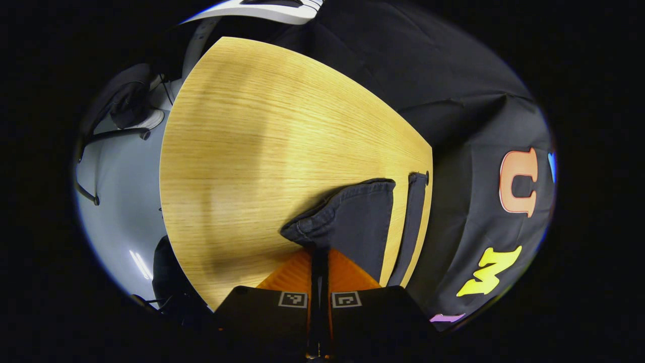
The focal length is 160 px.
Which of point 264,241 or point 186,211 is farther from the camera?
point 264,241

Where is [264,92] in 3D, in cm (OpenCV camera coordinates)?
(-4.2, -7.8, 9.4)

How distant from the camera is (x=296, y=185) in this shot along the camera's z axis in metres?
0.12

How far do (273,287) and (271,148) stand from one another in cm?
10.2

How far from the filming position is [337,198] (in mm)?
140

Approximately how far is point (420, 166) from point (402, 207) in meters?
0.17

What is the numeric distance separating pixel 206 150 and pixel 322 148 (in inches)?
3.65

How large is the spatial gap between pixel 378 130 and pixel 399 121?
0.355 feet

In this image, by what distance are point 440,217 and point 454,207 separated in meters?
0.09

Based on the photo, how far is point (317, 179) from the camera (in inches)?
5.27

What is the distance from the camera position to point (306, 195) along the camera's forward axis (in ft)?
0.42

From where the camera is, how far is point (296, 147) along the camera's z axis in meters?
0.12

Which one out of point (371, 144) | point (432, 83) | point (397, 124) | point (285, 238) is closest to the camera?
point (285, 238)

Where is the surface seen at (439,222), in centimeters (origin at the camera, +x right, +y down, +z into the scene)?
(52.3, 18.7, 56.4)

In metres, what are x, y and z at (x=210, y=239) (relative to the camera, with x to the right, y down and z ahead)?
(-0.069, 0.038, 0.077)

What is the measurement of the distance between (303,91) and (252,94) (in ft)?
0.16

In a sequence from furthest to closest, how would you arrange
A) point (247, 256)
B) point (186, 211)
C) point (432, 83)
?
1. point (432, 83)
2. point (247, 256)
3. point (186, 211)

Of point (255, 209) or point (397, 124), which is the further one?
point (397, 124)

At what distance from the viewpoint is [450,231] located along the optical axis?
0.51m

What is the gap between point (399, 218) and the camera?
0.27m

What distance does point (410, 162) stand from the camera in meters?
0.30

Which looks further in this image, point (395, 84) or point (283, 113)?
point (395, 84)

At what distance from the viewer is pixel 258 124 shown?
0.10 m
